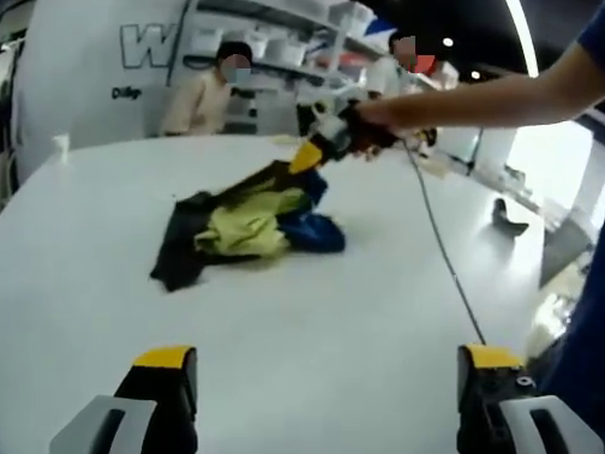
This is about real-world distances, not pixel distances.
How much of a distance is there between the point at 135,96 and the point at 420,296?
2.75 metres

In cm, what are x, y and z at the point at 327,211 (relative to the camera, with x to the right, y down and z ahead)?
(5.0, -3.1, 52.5)

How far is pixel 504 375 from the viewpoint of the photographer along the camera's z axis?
61mm

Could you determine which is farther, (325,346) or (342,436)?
(325,346)

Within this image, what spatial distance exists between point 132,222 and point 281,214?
254 millimetres

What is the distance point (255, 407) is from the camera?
0.17m

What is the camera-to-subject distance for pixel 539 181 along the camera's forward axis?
3331 millimetres

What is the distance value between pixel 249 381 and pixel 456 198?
3.374ft

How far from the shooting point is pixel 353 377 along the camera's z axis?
0.21 meters

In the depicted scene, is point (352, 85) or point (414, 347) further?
point (352, 85)

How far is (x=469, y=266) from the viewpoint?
43.8 cm

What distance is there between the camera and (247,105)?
8.279ft

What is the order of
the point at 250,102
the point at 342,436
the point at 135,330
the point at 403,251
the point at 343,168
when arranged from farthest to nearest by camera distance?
the point at 250,102, the point at 343,168, the point at 403,251, the point at 135,330, the point at 342,436

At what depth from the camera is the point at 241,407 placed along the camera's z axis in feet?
0.55

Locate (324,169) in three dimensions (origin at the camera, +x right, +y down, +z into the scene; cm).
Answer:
(7.0, -18.5, 81.6)

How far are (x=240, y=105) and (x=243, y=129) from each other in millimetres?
685

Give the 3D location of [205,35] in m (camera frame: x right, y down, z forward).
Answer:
(-0.825, -1.547, 1.537)

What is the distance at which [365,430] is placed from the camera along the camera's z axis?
15.9 cm

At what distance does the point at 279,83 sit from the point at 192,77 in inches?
69.98

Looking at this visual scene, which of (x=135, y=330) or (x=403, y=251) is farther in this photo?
(x=403, y=251)

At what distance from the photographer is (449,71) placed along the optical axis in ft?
12.41

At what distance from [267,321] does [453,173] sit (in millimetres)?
1830

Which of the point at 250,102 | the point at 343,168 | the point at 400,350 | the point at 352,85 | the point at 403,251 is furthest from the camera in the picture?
the point at 250,102
